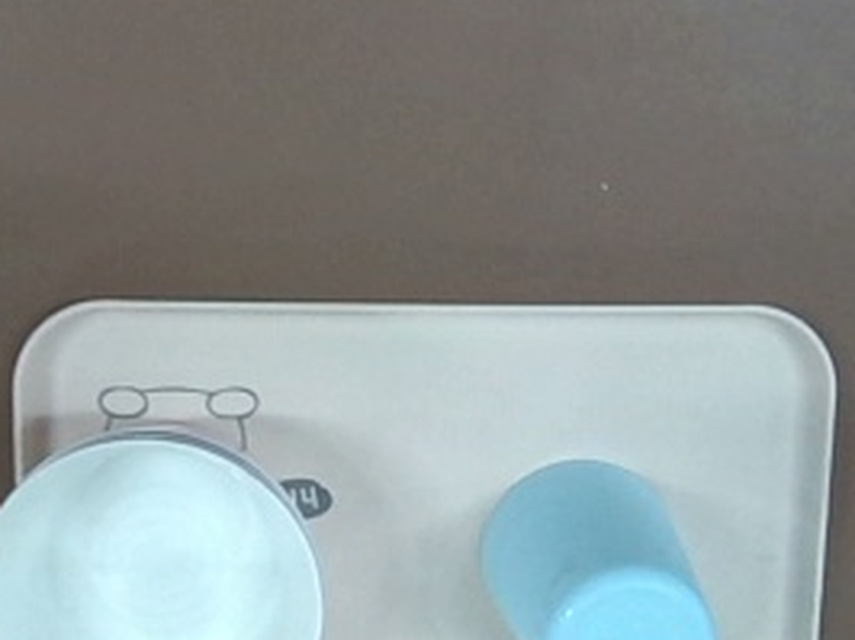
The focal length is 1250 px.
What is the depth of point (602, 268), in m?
0.466
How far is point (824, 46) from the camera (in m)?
0.457
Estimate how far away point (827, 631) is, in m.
0.489
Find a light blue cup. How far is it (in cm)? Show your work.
Location: (583, 557)
Edge pixels: (511, 625), (686, 553)
Size in pixels = √((686 - 511)² + (625 - 553)²) = 189 px
Real size ≈ 6.4 cm
Depth = focal length · real size / size in pixels = 1250 · 6.4 / 189 = 42.3 cm
